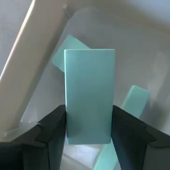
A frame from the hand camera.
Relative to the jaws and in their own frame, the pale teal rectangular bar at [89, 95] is 1 mm to the left, 18 mm up and 10 mm back.
